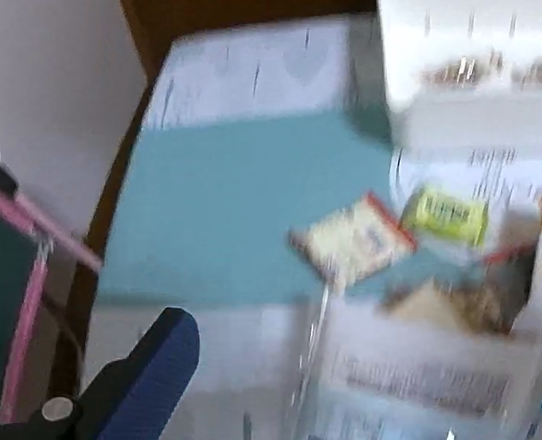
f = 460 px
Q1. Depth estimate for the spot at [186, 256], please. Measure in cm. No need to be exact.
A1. about 41 centimeters

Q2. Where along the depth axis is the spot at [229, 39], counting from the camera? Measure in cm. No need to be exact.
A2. about 62 centimeters

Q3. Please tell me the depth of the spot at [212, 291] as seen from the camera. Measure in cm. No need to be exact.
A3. about 38 centimeters

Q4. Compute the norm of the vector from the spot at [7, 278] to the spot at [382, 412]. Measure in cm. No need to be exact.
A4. about 51 centimeters

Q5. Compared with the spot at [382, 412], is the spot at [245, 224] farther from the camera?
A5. yes

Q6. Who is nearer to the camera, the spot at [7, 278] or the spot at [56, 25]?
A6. the spot at [7, 278]

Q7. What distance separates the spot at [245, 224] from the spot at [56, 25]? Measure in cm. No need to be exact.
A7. about 98 centimeters

